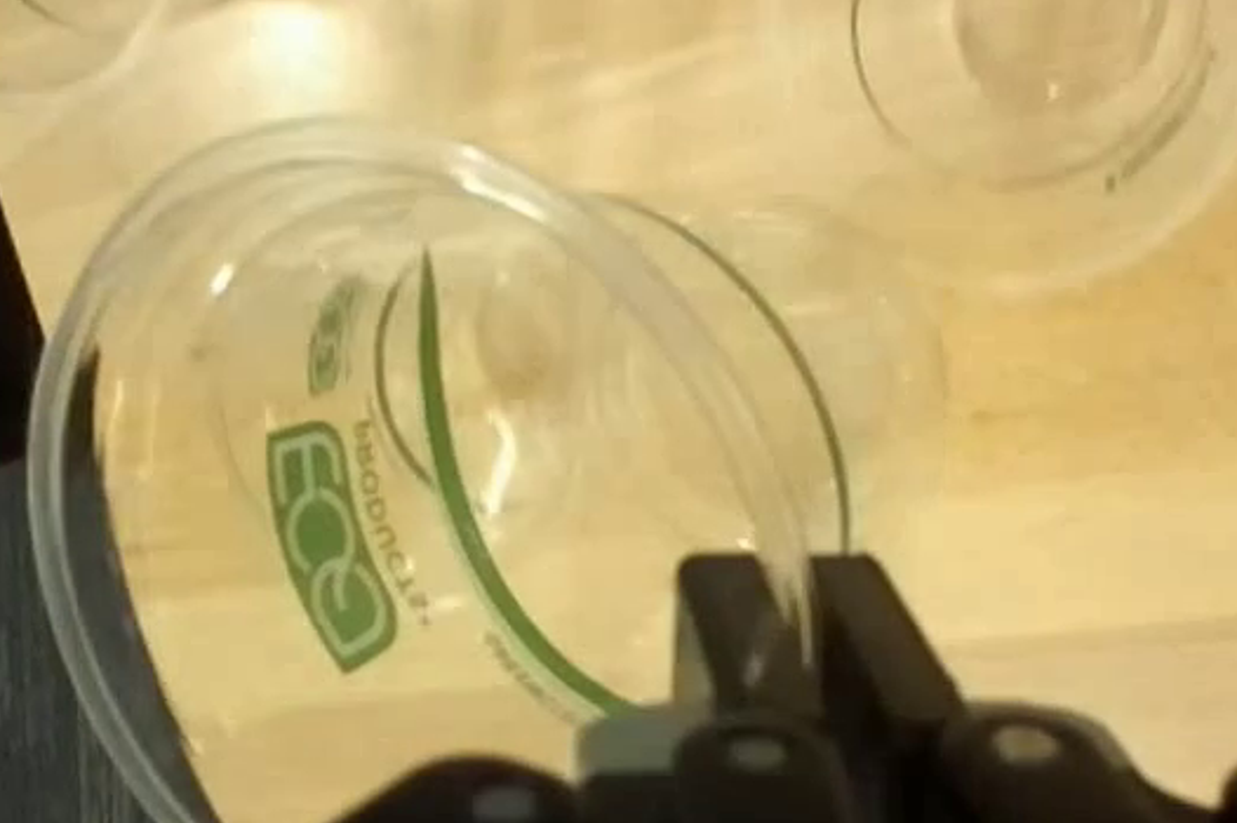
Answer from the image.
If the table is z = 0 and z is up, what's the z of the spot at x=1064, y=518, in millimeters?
0

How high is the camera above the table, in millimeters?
459

